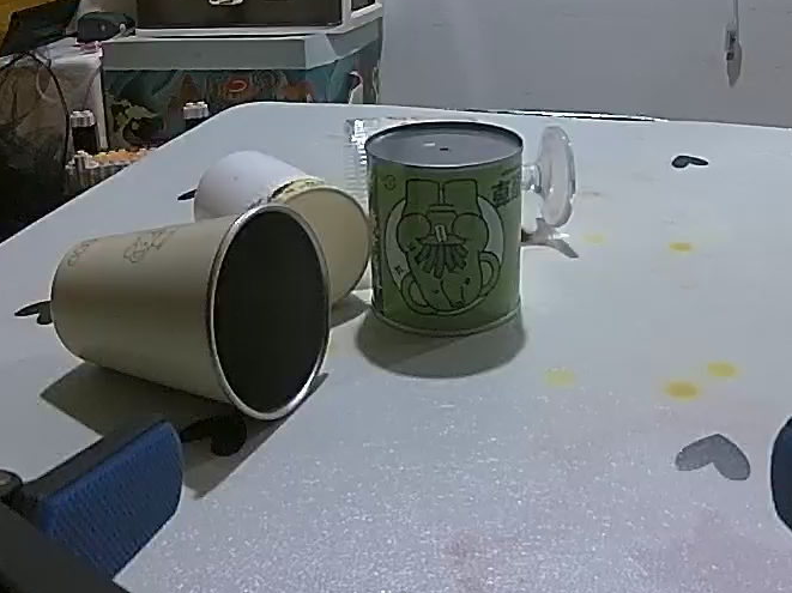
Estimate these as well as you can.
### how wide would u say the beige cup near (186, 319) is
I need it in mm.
65 mm

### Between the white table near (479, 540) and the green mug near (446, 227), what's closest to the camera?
the white table

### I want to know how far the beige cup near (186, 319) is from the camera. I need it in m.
0.309 m

